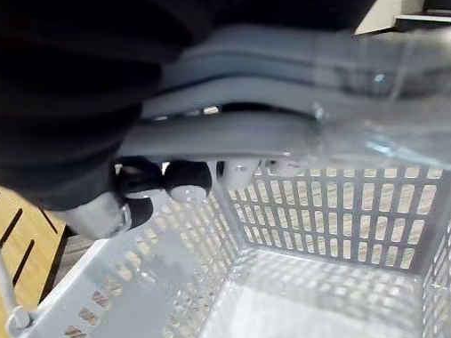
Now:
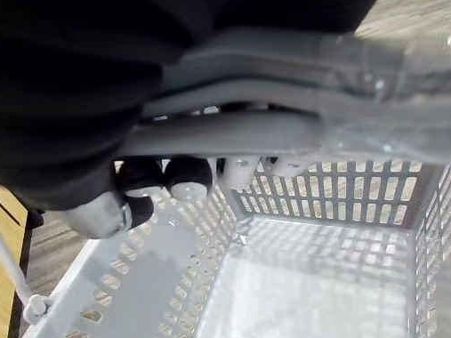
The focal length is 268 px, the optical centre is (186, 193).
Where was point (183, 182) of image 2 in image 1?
moved
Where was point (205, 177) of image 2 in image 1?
on the gripper
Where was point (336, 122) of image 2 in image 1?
on the gripper
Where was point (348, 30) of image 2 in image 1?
on the gripper
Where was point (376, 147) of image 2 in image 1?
on the gripper
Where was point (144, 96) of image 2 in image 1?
on the gripper
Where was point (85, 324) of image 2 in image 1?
out of view
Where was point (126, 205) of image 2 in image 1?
on the gripper
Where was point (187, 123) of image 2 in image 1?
moved
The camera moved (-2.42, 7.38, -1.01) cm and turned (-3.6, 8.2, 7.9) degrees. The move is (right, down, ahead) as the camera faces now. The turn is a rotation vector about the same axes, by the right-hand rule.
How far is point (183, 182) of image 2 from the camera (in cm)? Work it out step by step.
In image 1: it moved, so can't triangulate
Estimated depth ~ 9.5 cm
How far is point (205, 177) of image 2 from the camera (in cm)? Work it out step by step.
In image 1: it moves with the camera, so can't triangulate
Estimated depth ~ 9.7 cm
